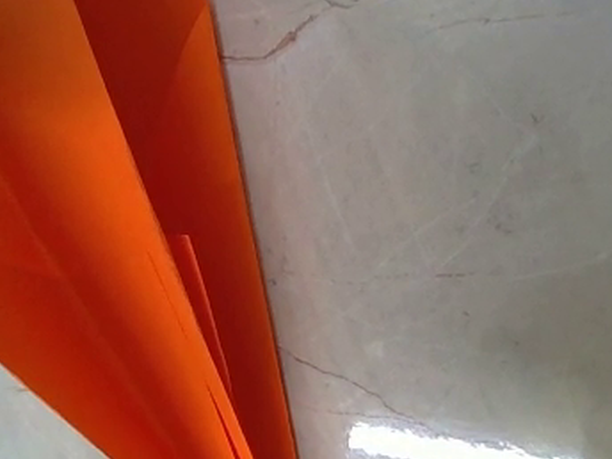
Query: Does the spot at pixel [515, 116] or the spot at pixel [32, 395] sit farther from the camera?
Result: the spot at pixel [32, 395]
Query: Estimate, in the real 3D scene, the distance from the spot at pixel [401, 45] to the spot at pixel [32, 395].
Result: approx. 146 millimetres
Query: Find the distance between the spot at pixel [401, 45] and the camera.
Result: approx. 116 millimetres
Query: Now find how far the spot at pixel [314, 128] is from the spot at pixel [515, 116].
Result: approx. 37 millimetres
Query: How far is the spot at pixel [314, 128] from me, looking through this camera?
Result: approx. 128 millimetres
